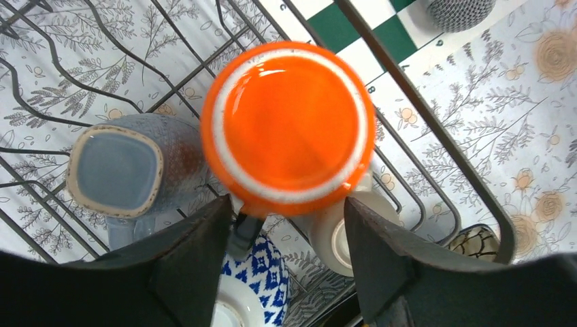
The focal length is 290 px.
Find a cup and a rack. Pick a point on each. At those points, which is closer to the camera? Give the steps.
Cup: pixel (287, 118), depth ≈ 12.8 cm
Rack: pixel (43, 192), depth ≈ 24.1 cm
Compare the depths: 12.8 < 24.1
Closer to the camera: cup
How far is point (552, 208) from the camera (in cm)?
28.3
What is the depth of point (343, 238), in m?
0.185
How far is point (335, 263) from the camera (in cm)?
18.7
